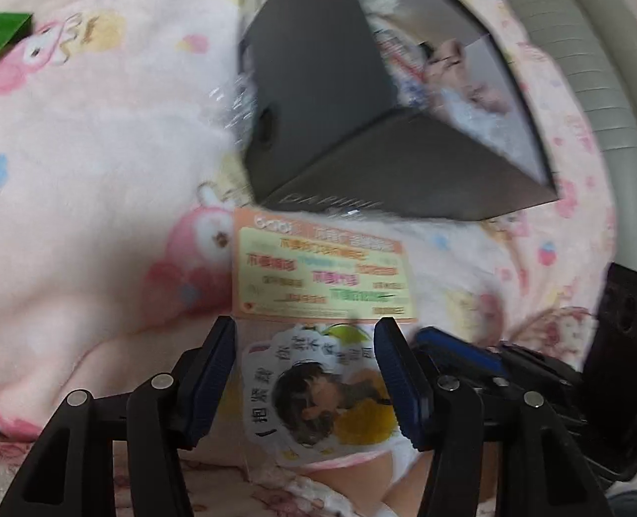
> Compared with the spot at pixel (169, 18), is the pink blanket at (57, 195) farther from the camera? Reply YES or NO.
NO.
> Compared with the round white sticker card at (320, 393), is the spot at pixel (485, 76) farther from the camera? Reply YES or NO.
YES.
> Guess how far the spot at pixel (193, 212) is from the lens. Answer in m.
Looks like 0.123 meters.
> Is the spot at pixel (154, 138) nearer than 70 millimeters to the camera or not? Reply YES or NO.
NO.
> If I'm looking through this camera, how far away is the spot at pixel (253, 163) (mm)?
151 millimeters from the camera.
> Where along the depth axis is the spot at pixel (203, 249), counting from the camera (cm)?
The camera is 12.6 centimeters from the spot at pixel (203, 249).
